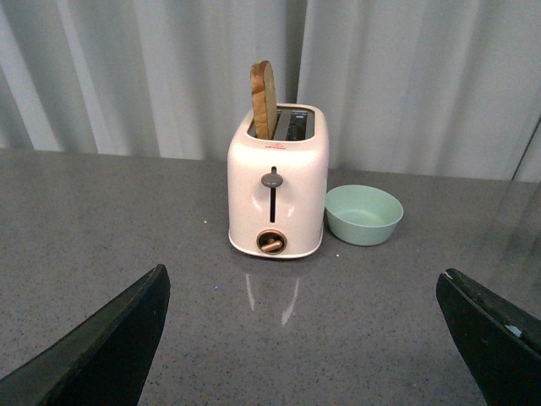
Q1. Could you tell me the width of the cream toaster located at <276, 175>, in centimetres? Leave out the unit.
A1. 12.1

